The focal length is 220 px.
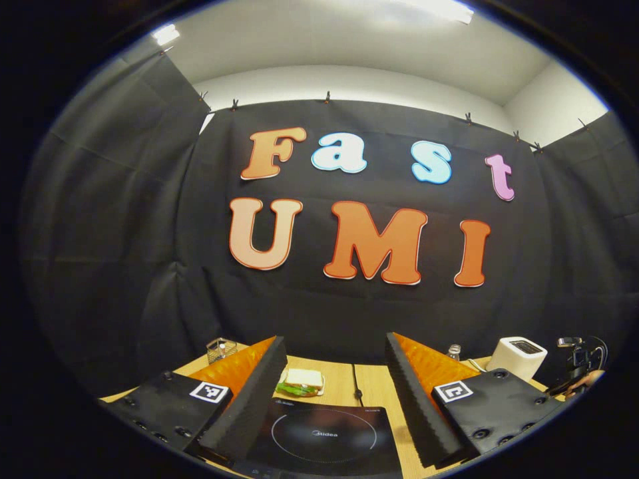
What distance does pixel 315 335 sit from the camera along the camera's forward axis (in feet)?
2.24

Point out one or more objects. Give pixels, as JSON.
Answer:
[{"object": "cooktop", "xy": [325, 432]}]

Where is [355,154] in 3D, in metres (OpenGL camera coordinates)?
(0.123, 0.341, -0.691)

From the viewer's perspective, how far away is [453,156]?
647 millimetres

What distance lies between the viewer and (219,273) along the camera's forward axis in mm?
747

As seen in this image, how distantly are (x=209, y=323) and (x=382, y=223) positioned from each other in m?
0.80

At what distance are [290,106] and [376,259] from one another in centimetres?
83.0

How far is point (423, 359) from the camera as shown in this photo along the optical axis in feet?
0.31

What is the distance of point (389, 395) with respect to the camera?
417 millimetres

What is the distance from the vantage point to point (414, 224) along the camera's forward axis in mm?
632

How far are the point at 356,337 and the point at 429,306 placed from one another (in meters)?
0.28

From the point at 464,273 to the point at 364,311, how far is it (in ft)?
1.25

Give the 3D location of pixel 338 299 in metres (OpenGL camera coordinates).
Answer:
(0.060, -0.221, -0.666)

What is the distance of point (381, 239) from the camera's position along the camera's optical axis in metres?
0.65

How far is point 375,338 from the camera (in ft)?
2.13
